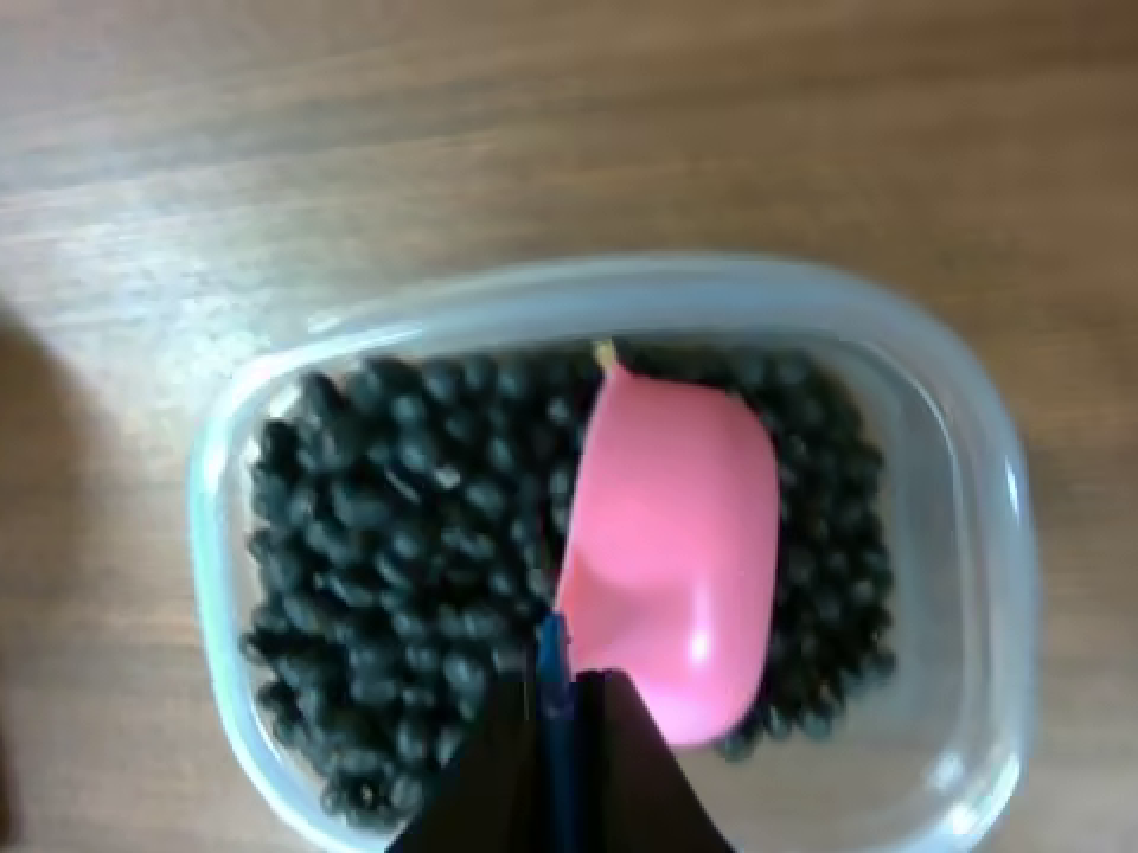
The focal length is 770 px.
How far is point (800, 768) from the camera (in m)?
0.213
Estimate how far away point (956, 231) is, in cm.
18.9
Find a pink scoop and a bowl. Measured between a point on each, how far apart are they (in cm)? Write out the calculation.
Pink scoop: at (665, 581), depth ≈ 13.3 cm
Bowl: at (802, 794), depth ≈ 21.4 cm
Offset in the image plane ≈ 9.1 cm
Depth offset = 21.4 − 13.3 = 8.1 cm
Distance = √(offset in the image plane² + depth offset²) = √(9.1² + 8.1²) = 12.2 cm
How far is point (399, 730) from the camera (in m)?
0.159
